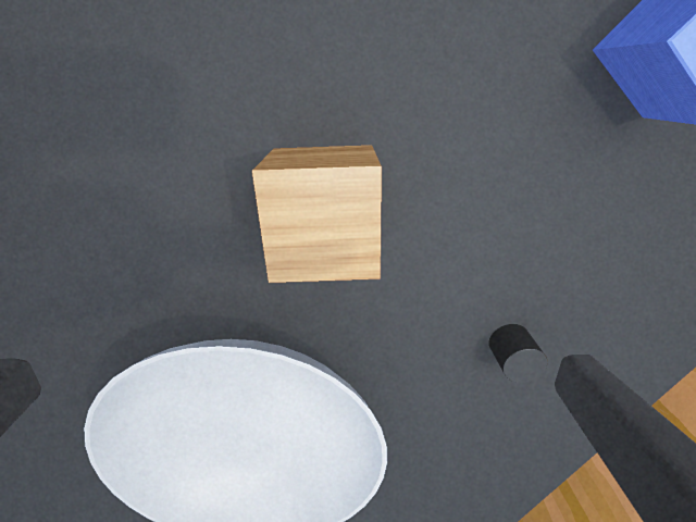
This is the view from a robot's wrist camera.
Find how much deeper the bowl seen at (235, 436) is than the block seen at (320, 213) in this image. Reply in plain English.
In this image, the bowl seen at (235, 436) is behind the block seen at (320, 213) by roughly 133 mm.
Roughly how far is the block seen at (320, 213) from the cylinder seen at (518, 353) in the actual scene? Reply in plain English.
The vector from the block seen at (320, 213) to the cylinder seen at (518, 353) has a length of 157 mm.
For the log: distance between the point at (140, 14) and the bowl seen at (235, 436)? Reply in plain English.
The distance of the point at (140, 14) from the bowl seen at (235, 436) is about 281 mm.
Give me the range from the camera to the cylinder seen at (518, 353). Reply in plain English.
Looking through the camera, the cylinder seen at (518, 353) is about 227 mm away.
